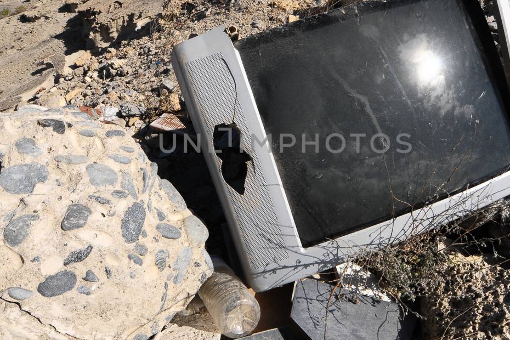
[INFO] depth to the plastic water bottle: 90 centimeters
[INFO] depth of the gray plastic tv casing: 86 centimeters
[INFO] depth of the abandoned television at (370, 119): 91 centimeters
